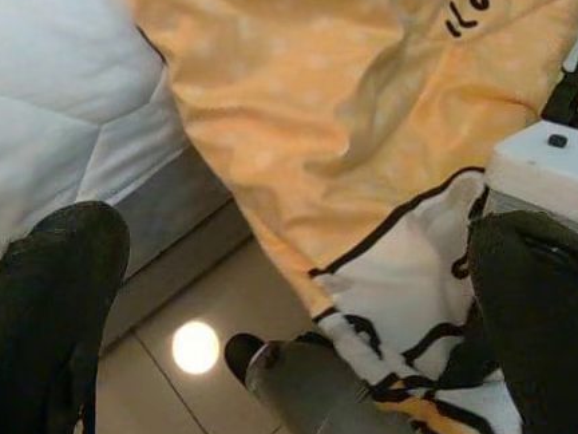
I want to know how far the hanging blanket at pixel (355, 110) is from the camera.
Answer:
The camera is 31.4 cm from the hanging blanket at pixel (355, 110).
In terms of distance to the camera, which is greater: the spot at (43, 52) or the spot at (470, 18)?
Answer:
the spot at (470, 18)
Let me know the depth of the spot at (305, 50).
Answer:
Estimated at 32.2 cm.
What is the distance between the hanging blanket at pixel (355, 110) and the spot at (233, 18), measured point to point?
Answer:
About 9.2 cm.
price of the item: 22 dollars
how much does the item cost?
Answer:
22 dollars
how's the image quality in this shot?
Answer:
a bit soft and grainy
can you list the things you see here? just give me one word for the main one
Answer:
blanket
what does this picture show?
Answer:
an orange cloth with white patches and black cartoon-style lines drapes down beside a white padded surface, with a tiled floor below and dark gripper fingers at the sides.
